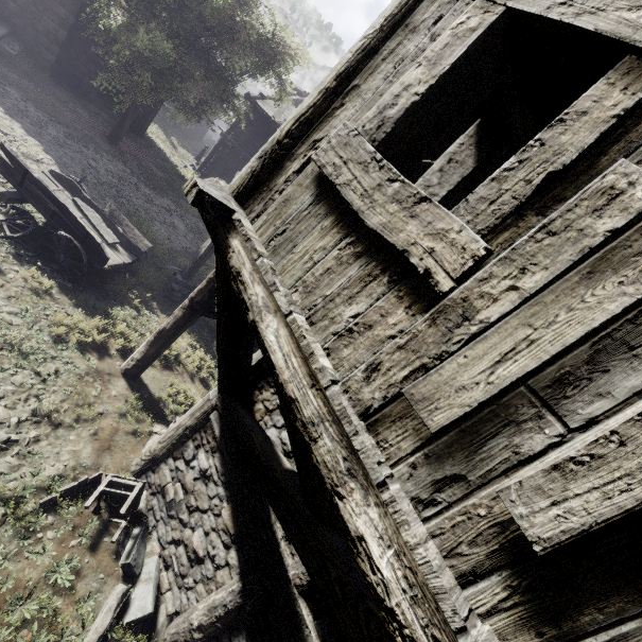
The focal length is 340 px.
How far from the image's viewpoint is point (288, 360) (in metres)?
1.90

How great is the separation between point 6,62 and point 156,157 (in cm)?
741

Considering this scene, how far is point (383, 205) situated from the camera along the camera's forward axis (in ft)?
6.09

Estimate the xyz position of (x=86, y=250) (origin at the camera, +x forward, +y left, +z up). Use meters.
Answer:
(8.04, 5.63, 1.68)

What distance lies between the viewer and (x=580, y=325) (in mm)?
1287

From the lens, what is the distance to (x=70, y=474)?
5145mm

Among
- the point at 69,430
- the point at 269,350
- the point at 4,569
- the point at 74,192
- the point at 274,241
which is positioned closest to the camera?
the point at 269,350

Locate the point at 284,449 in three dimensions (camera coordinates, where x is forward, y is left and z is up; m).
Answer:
(4.47, 0.48, -1.69)

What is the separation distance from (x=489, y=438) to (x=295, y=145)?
2243 millimetres

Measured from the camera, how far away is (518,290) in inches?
56.1

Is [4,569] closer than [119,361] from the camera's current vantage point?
Yes

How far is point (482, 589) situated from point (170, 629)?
5.39 meters

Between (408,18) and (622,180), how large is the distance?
1738mm

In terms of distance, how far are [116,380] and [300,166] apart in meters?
6.72

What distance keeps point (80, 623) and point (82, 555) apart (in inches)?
29.9

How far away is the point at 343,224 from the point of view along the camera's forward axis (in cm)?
207

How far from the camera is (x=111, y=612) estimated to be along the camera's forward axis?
436cm

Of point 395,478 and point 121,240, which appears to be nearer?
point 395,478

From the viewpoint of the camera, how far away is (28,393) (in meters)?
5.52

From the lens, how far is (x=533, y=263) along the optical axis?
1.42 metres

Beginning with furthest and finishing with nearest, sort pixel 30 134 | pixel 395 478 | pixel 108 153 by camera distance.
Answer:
pixel 108 153 > pixel 30 134 > pixel 395 478

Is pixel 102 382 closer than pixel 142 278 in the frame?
Yes

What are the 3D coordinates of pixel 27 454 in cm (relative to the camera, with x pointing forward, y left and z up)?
(492, 432, -196)
